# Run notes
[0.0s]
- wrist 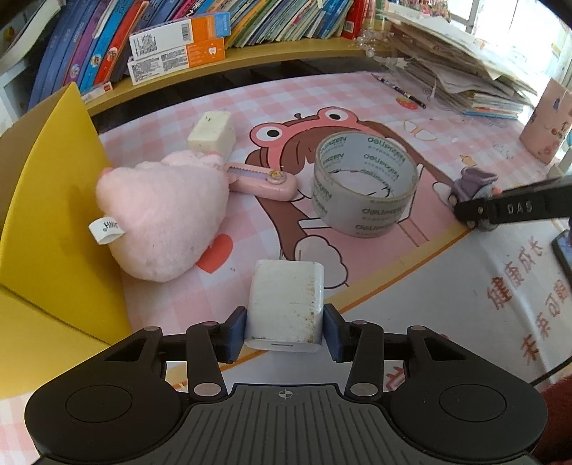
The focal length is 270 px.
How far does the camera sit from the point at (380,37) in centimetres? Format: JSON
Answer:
{"result_cm": 40.2}
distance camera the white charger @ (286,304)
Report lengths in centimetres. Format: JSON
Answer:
{"result_cm": 14.0}
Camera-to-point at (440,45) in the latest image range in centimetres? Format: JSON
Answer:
{"result_cm": 28.0}
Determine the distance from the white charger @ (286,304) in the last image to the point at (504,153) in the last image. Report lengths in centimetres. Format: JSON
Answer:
{"result_cm": 42.2}
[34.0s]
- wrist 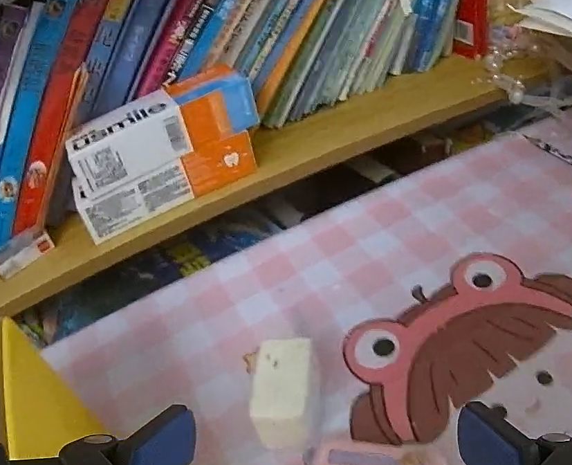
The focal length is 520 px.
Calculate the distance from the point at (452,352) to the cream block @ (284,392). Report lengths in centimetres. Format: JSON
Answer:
{"result_cm": 11.2}
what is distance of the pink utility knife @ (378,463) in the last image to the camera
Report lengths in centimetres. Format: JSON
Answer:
{"result_cm": 24.0}
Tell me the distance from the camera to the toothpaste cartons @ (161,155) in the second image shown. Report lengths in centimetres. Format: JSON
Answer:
{"result_cm": 38.1}
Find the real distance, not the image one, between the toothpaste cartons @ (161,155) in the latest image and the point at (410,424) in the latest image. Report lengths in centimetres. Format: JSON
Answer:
{"result_cm": 25.9}
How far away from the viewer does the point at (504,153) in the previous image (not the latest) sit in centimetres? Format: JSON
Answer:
{"result_cm": 30.1}
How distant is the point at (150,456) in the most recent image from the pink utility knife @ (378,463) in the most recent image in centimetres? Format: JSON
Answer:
{"result_cm": 17.0}
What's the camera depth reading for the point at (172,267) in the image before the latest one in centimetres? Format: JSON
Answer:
{"result_cm": 15.2}
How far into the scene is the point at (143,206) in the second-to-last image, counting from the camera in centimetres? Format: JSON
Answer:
{"result_cm": 12.8}
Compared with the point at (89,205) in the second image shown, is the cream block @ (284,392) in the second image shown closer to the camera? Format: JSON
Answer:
{"result": true}
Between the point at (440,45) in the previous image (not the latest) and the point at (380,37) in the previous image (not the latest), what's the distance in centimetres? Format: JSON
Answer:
{"result_cm": 17.7}
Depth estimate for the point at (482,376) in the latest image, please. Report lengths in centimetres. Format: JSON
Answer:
{"result_cm": 28.1}
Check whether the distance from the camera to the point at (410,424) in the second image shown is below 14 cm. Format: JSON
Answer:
{"result": false}
